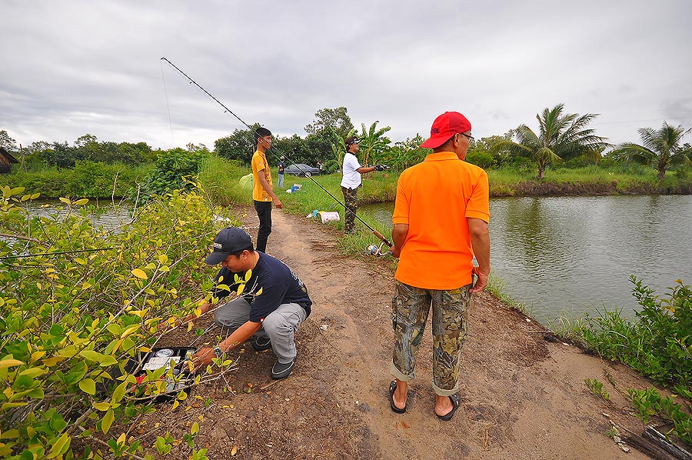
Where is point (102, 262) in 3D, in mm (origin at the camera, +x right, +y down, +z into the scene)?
(-1553, 208, 1987)

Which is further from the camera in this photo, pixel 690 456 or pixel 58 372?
pixel 690 456

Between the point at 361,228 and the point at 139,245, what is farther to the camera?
the point at 361,228

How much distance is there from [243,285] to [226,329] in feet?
3.91

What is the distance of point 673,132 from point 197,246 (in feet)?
77.3

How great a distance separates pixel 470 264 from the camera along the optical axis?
1802mm

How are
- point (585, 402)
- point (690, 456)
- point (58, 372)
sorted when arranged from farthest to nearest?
point (585, 402), point (690, 456), point (58, 372)

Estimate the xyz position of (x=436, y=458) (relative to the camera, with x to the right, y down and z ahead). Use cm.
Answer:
(51, 130, 177)

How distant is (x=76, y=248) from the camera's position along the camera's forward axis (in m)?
2.09

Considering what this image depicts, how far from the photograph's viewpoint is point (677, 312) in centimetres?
254

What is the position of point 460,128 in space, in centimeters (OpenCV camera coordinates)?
(65, -57, 175)

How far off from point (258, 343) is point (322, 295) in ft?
4.06

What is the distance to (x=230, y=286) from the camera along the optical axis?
7.32ft

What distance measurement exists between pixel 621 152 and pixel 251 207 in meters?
22.2

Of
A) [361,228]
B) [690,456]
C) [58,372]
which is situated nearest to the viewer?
[58,372]

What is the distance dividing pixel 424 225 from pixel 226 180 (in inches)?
379

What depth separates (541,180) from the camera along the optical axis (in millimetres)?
17250

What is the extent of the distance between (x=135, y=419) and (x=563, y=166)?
27655 mm

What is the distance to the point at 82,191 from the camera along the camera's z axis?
45.9 feet

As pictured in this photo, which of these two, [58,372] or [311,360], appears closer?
[58,372]

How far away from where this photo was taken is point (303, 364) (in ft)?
8.18

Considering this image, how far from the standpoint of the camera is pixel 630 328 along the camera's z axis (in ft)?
9.98

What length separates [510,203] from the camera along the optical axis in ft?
44.4
